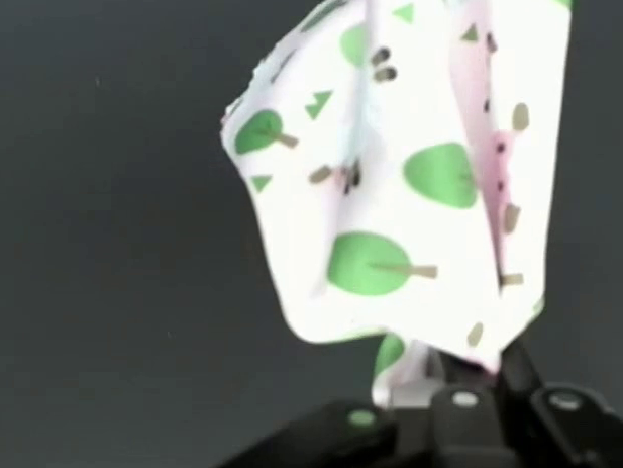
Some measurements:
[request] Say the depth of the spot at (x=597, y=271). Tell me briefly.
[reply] 17.3 in or so.
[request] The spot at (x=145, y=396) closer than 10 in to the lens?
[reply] nope
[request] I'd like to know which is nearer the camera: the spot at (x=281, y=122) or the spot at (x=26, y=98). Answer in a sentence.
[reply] The spot at (x=281, y=122) is closer.
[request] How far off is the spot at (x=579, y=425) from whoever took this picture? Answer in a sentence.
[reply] The spot at (x=579, y=425) sits about 4.7 in away.
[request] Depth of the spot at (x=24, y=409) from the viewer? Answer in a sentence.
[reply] I'd say 17.3 in.
